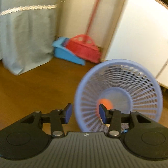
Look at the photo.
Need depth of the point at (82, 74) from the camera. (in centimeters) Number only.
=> 57.8
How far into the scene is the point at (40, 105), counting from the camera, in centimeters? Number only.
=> 37.8
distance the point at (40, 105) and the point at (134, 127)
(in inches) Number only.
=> 15.5
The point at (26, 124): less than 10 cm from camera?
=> Yes
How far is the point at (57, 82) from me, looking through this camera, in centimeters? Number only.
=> 49.1
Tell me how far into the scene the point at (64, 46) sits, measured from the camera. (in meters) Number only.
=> 0.628
